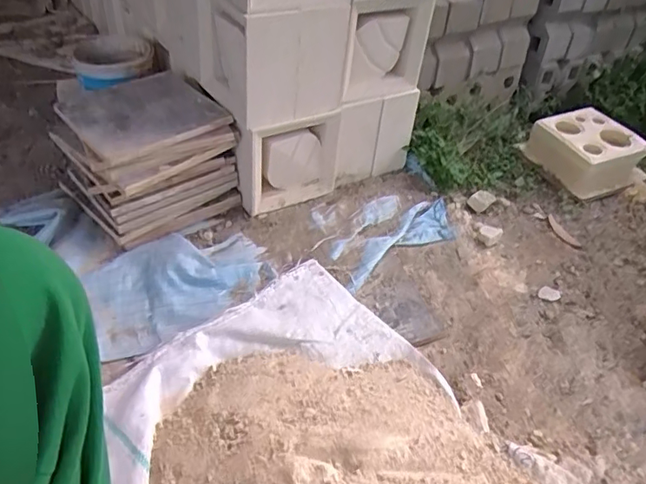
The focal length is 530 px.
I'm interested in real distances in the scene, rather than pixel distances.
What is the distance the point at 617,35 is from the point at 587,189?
0.581 m

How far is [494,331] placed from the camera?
36.53 inches

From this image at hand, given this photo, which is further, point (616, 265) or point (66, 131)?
point (616, 265)

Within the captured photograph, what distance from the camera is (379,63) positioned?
1.099 m

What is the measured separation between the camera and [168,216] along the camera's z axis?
97.4cm

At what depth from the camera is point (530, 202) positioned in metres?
1.240

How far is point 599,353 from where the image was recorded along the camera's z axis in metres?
0.897

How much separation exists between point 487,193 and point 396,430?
684 millimetres

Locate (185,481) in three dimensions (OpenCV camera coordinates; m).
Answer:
(-0.172, 0.300, 0.673)

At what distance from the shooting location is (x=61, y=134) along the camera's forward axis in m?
0.941

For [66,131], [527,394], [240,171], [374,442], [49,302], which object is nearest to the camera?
[49,302]

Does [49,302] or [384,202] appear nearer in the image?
[49,302]

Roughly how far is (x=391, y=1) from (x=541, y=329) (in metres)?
0.675

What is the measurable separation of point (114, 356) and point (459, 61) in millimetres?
1002

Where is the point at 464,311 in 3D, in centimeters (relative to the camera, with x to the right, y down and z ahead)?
(25.3, 12.5, 96.0)

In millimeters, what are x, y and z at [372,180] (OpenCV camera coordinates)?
(114, -141, 1220)

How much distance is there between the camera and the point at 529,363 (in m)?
0.879

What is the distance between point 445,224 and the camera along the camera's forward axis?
1134mm

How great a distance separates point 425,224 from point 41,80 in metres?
1.054

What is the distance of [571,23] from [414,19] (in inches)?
23.46

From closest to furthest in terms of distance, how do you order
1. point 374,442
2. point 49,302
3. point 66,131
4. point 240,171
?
1. point 49,302
2. point 374,442
3. point 66,131
4. point 240,171

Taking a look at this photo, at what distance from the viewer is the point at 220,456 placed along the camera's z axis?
0.687 metres
